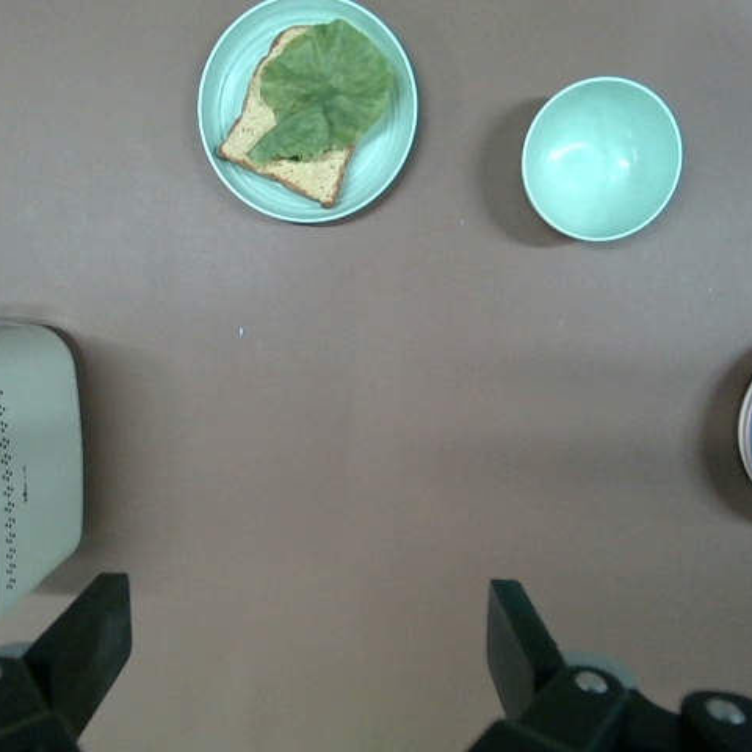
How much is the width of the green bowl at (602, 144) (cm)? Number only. 13.6
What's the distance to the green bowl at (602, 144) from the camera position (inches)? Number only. 21.6
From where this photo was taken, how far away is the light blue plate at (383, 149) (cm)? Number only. 56.3
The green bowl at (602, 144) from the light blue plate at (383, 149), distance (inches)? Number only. 7.9
